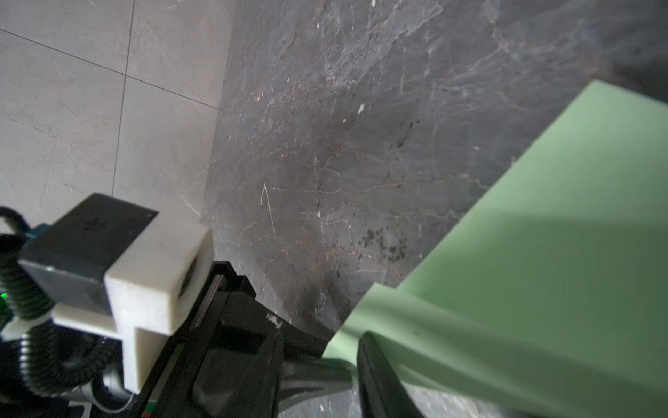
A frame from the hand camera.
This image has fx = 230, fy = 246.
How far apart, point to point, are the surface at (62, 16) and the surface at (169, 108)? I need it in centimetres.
Around 20.4 cm.
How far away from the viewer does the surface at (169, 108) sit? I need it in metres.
Around 0.552 m.
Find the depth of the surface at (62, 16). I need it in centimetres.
Around 43.1 cm.
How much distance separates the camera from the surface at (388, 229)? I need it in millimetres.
Around 132 mm.
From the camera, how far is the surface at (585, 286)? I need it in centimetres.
Around 6.9 cm.
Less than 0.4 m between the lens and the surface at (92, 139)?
No.
